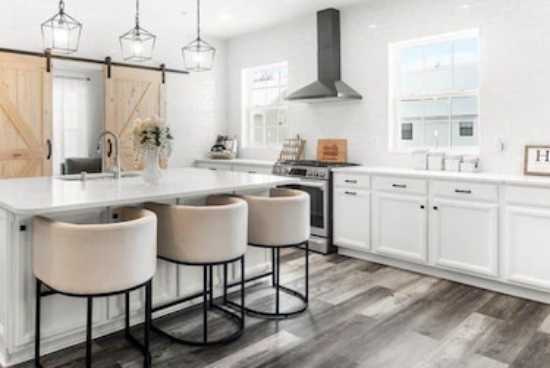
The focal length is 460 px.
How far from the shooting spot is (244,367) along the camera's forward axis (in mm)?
2590

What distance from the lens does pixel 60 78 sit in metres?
5.93

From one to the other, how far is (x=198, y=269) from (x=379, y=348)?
1317 mm

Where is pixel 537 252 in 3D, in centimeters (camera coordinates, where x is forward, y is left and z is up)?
(383, -197, -52)

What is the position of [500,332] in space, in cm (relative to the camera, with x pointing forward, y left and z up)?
(327, -145, -96)

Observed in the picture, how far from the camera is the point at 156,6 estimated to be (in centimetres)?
522

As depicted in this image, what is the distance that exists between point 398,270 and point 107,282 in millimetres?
3151

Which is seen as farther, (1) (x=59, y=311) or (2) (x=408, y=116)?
(2) (x=408, y=116)

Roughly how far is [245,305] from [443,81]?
3.12 m

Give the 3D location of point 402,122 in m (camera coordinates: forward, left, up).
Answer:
(5.30, -1.38, 0.68)

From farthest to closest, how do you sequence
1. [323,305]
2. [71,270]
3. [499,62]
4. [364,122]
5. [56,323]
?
[364,122] > [499,62] > [323,305] > [56,323] > [71,270]

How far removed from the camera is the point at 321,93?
17.5 ft

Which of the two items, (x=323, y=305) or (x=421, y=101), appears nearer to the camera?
(x=323, y=305)

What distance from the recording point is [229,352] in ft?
9.03

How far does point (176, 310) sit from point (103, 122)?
10.3 feet

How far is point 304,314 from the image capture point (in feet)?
11.1

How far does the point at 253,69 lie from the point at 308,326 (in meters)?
4.52

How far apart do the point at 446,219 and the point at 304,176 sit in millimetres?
1563

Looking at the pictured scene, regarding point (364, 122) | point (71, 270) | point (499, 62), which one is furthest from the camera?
point (364, 122)

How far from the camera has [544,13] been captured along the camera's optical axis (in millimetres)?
4222

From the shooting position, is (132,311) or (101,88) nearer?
(132,311)

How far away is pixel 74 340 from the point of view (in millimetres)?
2699

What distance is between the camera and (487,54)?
457 cm
